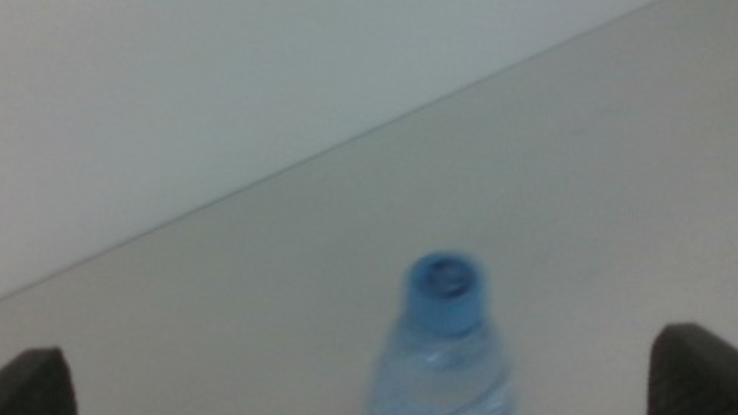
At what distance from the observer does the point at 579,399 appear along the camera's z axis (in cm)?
51.0

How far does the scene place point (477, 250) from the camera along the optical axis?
23.46 inches

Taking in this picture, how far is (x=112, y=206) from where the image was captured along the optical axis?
0.597 m

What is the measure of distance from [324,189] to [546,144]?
160 millimetres

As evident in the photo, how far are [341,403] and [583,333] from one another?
0.144m

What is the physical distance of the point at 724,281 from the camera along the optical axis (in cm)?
56.4

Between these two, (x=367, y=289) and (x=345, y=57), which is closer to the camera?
(x=367, y=289)

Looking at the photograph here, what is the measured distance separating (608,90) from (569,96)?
31 millimetres

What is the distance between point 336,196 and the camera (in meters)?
0.641

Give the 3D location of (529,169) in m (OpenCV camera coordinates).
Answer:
(0.110, -0.027, 0.649)

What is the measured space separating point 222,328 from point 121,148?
0.127 meters

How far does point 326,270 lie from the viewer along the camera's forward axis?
1.938ft

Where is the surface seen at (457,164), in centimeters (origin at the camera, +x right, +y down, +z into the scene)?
(6.2, -3.0, 65.8)

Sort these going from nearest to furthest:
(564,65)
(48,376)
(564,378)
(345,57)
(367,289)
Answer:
(48,376), (564,378), (367,289), (345,57), (564,65)

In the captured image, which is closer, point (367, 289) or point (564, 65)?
point (367, 289)

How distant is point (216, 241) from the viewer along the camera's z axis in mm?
616

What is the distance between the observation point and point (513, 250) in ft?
1.948

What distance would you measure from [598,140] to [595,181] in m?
0.044

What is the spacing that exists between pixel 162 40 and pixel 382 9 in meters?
0.156

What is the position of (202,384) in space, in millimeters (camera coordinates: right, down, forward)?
(-94, 100, 532)

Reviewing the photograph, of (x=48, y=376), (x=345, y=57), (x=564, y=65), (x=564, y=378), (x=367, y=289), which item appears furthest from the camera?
(x=564, y=65)

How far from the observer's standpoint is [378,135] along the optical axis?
68.7cm
